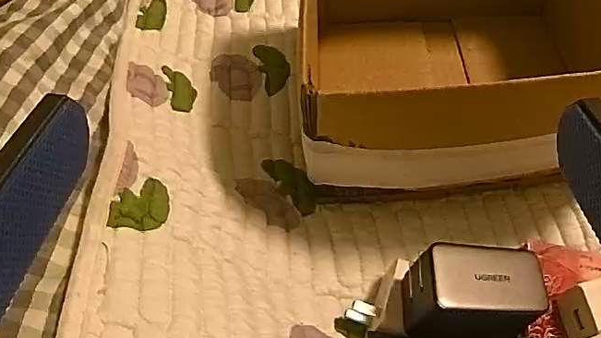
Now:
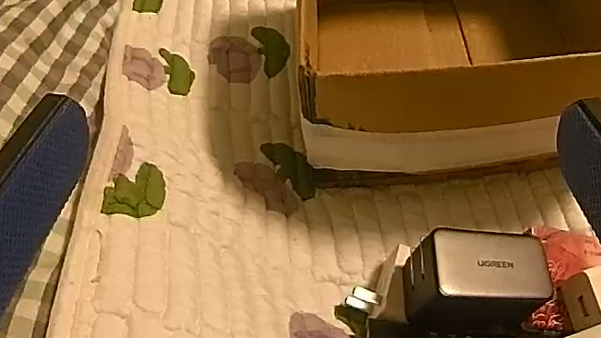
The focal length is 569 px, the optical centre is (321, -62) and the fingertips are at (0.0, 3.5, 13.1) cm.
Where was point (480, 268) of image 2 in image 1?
[477, 282]
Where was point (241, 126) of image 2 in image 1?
[242, 142]
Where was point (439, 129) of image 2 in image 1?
[438, 146]
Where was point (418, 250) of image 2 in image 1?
[416, 264]
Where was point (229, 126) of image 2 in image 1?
[230, 143]
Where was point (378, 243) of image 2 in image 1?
[377, 257]
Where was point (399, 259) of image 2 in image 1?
[397, 274]
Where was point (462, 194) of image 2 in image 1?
[460, 210]
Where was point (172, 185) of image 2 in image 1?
[175, 200]
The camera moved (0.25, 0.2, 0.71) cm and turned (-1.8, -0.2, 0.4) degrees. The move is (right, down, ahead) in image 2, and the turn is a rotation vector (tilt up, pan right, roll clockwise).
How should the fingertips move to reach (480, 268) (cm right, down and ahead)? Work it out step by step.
In image 1: (477, 282)
Lens distortion: too large to triangulate
Depth by eye ≈ 23.0 cm
Right of the camera ≈ 7.6 cm
Down from the camera ≈ 15.7 cm
Offset = (right, down, depth) − fingertips = (7.6, 15.7, 23.0) − (0.0, 3.5, 13.1) = (7.6, 12.2, 9.9) cm
Between the fingers? no
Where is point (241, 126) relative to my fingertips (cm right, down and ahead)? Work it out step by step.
In image 1: (242, 142)
Lens distortion: small
Without the rotation = (242, 142) rotated by (1.8, 0.2, -0.4) degrees = (246, 122)
Disparity in x = 246 − 241 = 5 px, too small to triangulate
Depth by eye ≈ 35.8 cm
Right of the camera ≈ -5.3 cm
Down from the camera ≈ 12.4 cm
Offset = (right, down, depth) − fingertips = (-5.3, 12.4, 35.8) − (0.0, 3.5, 13.1) = (-5.3, 8.9, 22.7) cm
Between the fingers? no
